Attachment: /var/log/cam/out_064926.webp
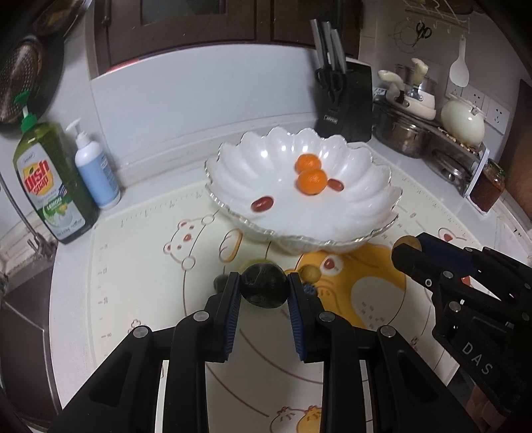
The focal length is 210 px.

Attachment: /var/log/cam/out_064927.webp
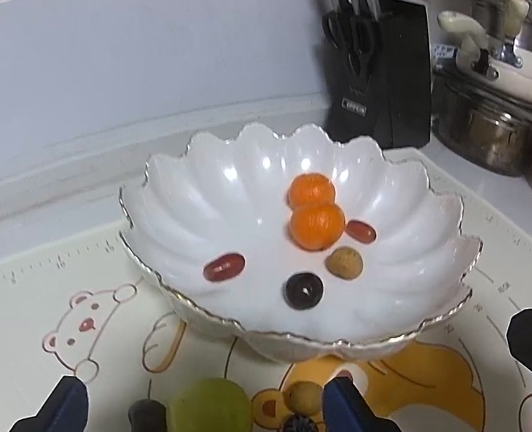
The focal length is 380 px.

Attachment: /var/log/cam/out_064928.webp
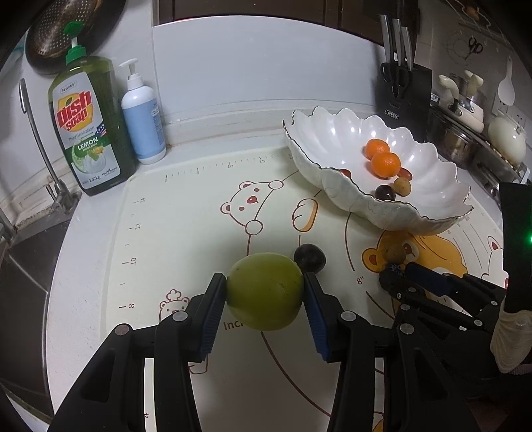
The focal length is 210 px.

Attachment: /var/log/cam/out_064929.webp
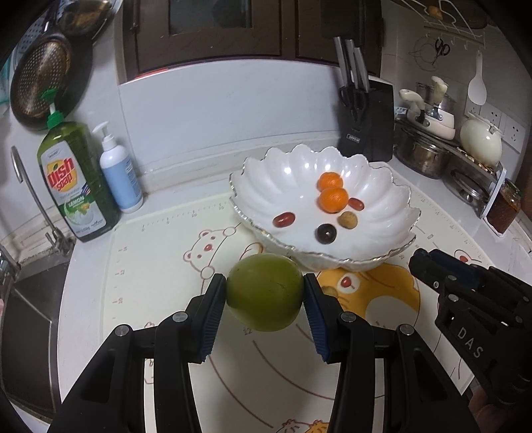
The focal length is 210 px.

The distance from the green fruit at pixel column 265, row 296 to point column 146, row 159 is 40.7 centimeters.
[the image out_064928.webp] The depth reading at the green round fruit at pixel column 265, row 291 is 9.8 centimeters.
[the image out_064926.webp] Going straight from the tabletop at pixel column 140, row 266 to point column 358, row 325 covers 28.4 centimeters.
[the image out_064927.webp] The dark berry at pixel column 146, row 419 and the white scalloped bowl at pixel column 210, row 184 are 24.0 centimeters apart.
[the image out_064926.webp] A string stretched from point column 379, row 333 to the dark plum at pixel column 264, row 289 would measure 6.3 centimeters.
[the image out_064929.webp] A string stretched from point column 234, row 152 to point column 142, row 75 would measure 27.6 centimeters.
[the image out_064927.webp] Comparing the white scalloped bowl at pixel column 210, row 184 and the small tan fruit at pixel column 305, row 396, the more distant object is the white scalloped bowl.
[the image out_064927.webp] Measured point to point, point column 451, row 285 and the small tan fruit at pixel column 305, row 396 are 13.3 centimeters apart.
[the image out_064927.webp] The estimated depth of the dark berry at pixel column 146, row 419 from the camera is 17.9 centimeters.
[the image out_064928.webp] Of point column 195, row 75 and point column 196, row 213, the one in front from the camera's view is point column 196, row 213.
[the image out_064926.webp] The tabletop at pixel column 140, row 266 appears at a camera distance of 23.9 centimeters.
